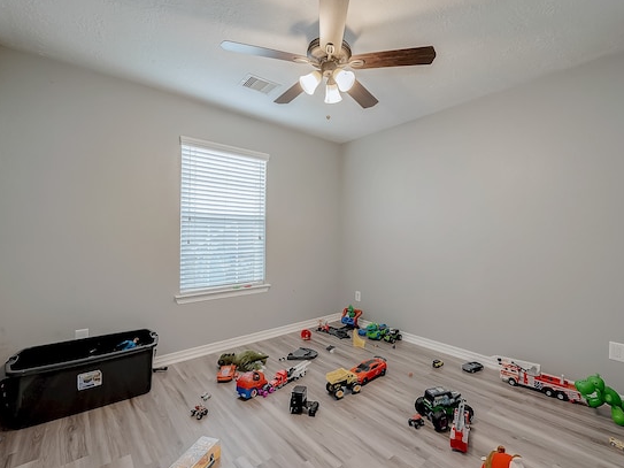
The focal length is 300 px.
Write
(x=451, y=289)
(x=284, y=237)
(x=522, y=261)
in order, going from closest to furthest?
(x=522, y=261)
(x=451, y=289)
(x=284, y=237)

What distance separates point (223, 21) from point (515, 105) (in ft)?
8.41

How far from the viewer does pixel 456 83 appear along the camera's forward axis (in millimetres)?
2594

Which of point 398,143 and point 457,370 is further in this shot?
point 398,143

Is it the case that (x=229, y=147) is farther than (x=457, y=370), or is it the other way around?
(x=229, y=147)

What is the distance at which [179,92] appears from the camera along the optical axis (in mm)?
2919

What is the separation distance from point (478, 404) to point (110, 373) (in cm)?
274

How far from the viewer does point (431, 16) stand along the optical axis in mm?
1817

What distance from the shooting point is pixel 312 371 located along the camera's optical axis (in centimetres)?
276

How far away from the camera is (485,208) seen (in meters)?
2.86

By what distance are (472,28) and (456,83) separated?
0.73m

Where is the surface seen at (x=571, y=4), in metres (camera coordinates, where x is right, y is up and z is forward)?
(1.54, 1.36, 1.67)

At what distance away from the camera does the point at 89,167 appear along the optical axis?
2561 millimetres

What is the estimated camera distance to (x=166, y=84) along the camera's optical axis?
2773mm

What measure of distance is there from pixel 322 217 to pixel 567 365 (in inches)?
118

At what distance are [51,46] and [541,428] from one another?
4.36 m

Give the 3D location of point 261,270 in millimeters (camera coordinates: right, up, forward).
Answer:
(-606, -449, 3665)

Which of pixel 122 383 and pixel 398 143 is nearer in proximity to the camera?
pixel 122 383

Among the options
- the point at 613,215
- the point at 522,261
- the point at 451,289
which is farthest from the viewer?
the point at 451,289

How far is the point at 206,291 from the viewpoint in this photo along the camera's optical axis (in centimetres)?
318

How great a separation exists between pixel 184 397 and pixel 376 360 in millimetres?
1645

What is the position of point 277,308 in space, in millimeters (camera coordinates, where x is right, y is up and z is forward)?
(-418, -936, 3749)

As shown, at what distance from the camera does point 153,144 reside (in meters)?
2.87
